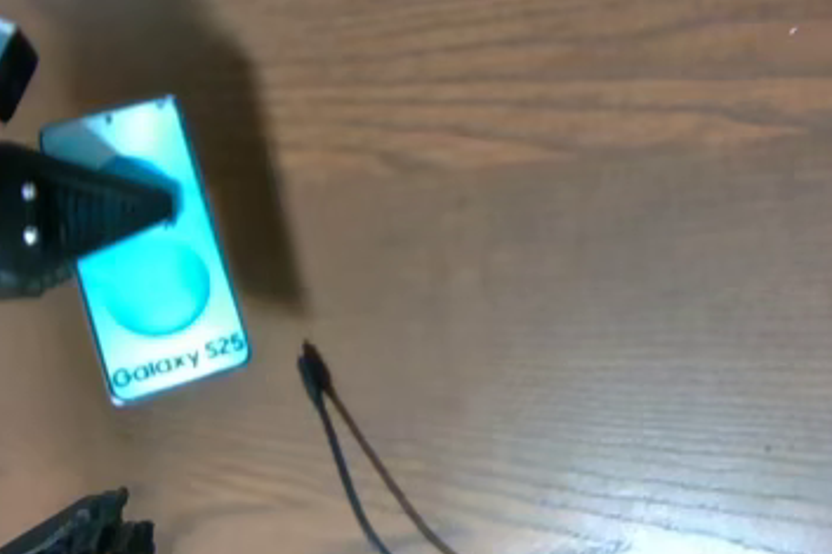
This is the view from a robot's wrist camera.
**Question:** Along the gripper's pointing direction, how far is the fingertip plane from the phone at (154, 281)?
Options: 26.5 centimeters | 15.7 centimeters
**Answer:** 26.5 centimeters

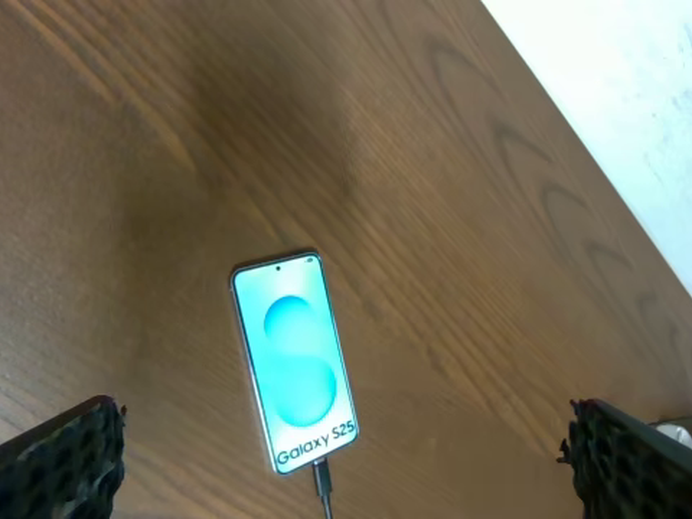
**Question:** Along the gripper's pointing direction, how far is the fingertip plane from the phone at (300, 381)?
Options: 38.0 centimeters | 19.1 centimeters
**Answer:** 19.1 centimeters

